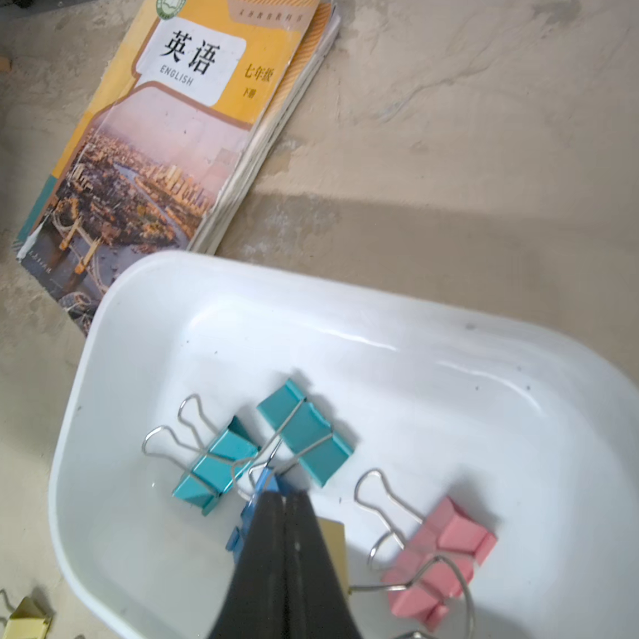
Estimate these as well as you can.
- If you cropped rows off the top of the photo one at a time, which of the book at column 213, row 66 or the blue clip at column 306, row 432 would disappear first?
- The book.
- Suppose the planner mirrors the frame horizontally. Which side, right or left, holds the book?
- Right.
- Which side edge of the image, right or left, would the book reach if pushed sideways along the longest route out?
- Right.
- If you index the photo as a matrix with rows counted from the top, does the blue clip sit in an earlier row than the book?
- No.
